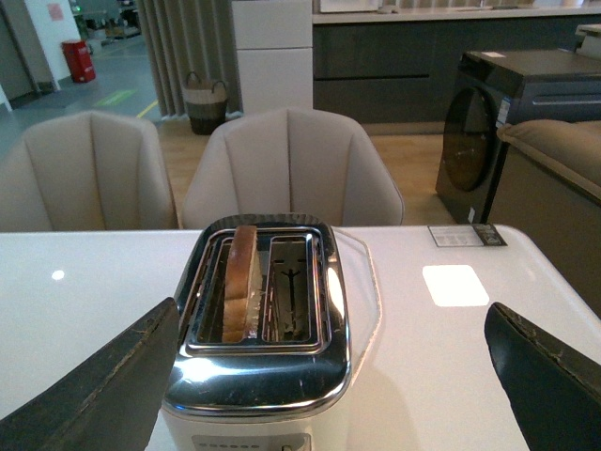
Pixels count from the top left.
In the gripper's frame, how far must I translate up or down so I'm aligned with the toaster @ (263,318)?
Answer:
down 15.0 cm
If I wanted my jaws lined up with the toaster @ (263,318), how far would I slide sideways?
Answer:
left 3.9 cm
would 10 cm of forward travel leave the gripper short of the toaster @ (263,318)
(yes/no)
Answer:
yes
